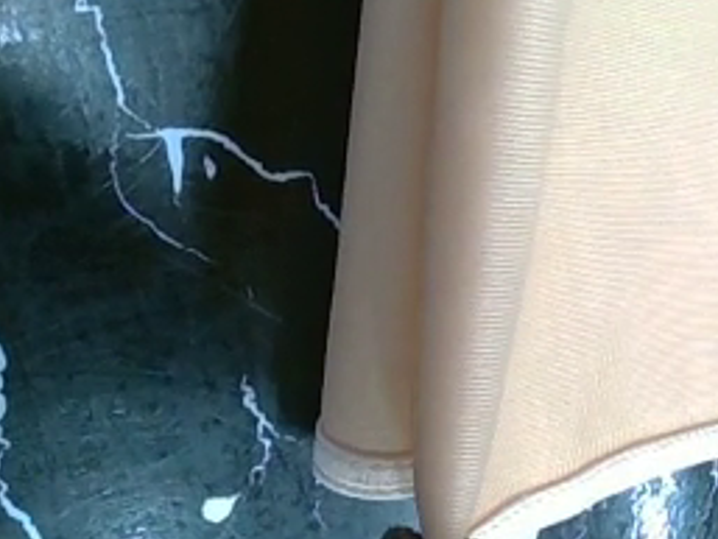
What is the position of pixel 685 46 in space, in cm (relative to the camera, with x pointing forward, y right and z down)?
(17.1, 5.1, -3.5)

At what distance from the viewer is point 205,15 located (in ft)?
0.46

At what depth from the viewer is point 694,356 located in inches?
7.96

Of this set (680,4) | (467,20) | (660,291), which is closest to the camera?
(467,20)

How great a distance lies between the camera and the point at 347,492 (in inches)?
6.75

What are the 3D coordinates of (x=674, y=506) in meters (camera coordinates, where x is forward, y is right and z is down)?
(0.236, 0.071, 0.053)

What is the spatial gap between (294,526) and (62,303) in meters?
0.06

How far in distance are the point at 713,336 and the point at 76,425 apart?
11.8cm

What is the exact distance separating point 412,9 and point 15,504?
85mm

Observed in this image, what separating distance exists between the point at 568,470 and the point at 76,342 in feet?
0.30

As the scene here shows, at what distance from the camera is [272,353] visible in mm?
164

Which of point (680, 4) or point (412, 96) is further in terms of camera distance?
point (680, 4)

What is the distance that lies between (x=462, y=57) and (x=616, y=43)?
3.7cm

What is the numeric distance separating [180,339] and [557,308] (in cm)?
6.2

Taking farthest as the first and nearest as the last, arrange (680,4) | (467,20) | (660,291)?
(660,291) → (680,4) → (467,20)

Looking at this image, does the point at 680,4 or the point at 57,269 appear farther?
the point at 680,4

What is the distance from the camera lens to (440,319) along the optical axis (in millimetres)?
149

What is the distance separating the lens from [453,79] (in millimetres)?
140

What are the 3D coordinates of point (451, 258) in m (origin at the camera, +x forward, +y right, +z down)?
(0.146, 0.012, -0.001)

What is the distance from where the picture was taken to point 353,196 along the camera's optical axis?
0.15m

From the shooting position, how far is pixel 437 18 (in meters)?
0.14

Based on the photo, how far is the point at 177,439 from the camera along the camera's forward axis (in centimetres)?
16.2

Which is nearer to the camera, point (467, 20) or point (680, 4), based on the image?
point (467, 20)
